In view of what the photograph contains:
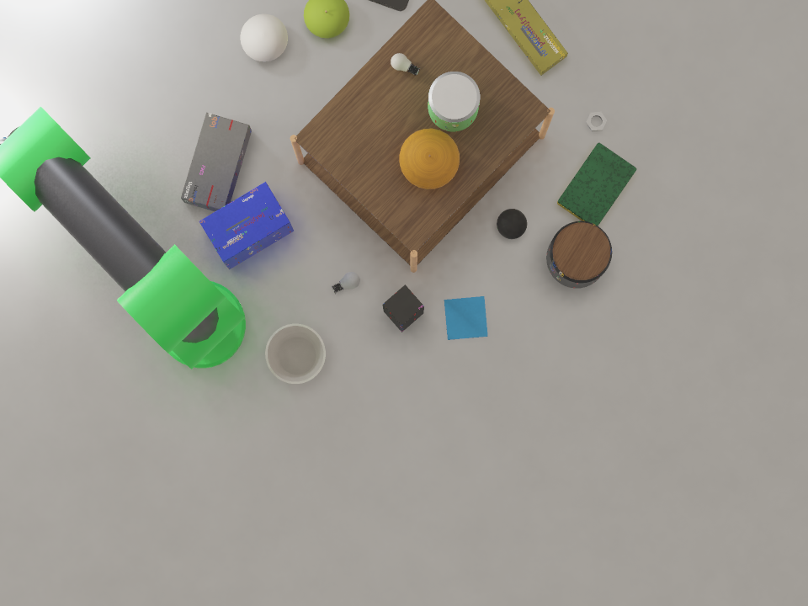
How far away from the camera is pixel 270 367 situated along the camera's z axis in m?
4.77

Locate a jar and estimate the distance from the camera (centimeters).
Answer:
[579, 254], 471.2 centimeters

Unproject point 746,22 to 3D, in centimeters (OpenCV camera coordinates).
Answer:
(48.4, -39.6, 487.9)

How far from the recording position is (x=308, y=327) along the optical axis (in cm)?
477.5

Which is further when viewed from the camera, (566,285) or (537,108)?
(566,285)

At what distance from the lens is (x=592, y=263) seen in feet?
15.46

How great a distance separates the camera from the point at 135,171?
4.87 meters

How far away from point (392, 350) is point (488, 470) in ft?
0.70

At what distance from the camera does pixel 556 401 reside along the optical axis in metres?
4.85

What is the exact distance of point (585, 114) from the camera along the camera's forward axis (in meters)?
4.87

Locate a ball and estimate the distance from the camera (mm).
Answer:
(512, 224), 4821 mm

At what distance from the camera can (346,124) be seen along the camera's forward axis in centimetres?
454.5

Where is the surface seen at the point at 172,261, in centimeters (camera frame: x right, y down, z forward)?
(-28.8, -5.2, 431.9)

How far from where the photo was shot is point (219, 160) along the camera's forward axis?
479.0cm

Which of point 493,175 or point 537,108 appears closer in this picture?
point 537,108

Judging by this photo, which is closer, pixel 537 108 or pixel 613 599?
pixel 537 108

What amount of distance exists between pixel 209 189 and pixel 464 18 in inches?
17.31

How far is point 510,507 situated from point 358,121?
0.64m

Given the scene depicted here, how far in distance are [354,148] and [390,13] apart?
0.40 meters
